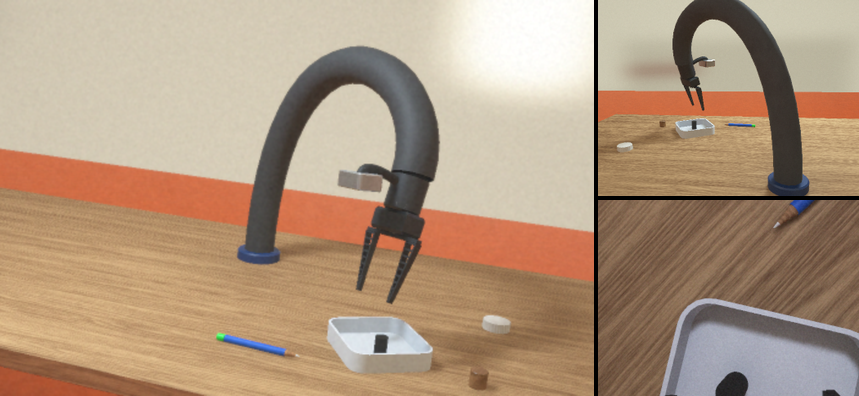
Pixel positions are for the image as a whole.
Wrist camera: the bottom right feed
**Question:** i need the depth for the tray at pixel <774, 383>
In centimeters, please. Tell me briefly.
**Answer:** The camera sees the tray at pixel <774, 383> at a depth of 23.0 centimeters.

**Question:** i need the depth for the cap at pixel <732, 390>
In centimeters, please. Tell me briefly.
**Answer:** The camera sees the cap at pixel <732, 390> at a depth of 20.4 centimeters.

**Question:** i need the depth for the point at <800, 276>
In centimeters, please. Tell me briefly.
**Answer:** The camera sees the point at <800, 276> at a depth of 23.5 centimeters.

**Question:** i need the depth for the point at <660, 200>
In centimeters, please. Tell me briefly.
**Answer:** The camera sees the point at <660, 200> at a depth of 25.6 centimeters.

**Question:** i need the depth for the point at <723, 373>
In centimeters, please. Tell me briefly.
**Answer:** The camera sees the point at <723, 373> at a depth of 23.6 centimeters.

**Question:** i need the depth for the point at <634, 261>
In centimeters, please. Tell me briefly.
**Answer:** The camera sees the point at <634, 261> at a depth of 25.6 centimeters.

